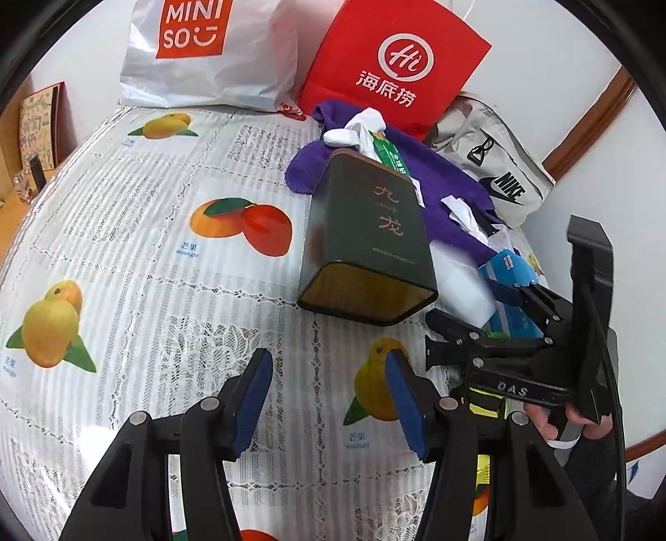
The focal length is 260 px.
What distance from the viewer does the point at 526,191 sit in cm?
40.0

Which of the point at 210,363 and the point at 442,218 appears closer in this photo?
the point at 210,363

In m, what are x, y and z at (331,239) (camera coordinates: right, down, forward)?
(0.002, -0.027, 0.136)

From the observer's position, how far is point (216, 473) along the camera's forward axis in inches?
1.89

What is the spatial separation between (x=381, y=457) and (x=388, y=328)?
0.328 feet

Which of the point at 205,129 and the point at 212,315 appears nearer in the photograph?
the point at 212,315

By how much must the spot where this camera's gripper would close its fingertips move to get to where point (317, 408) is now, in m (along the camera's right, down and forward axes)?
(-0.007, 0.039, 0.017)

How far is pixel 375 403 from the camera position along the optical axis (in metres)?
0.164

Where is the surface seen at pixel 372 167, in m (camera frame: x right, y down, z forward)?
(0.035, -0.098, 0.187)

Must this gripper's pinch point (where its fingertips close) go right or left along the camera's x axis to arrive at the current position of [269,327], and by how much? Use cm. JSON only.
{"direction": "left", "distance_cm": 3.8}

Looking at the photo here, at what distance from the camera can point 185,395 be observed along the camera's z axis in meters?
0.119

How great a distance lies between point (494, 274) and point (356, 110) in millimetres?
308

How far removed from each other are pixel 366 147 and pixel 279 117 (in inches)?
5.38

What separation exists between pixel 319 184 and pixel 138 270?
0.153 metres

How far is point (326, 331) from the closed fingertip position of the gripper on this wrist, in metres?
0.047

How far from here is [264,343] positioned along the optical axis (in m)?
0.155

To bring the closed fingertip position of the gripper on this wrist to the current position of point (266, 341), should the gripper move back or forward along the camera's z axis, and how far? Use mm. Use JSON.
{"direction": "forward", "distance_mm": 26}

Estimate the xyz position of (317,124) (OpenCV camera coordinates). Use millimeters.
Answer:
(-17, -244, 322)

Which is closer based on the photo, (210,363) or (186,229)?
(210,363)

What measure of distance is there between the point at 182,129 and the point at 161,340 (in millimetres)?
238

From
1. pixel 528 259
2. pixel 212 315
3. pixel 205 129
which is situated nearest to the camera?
pixel 212 315

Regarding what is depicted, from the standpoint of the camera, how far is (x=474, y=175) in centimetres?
39.8

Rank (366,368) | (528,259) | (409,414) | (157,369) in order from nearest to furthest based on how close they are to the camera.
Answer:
(409,414) → (157,369) → (366,368) → (528,259)

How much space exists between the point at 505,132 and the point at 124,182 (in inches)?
22.43

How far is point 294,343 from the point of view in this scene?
0.536 feet

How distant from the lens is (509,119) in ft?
0.998

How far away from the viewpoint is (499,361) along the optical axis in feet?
0.434
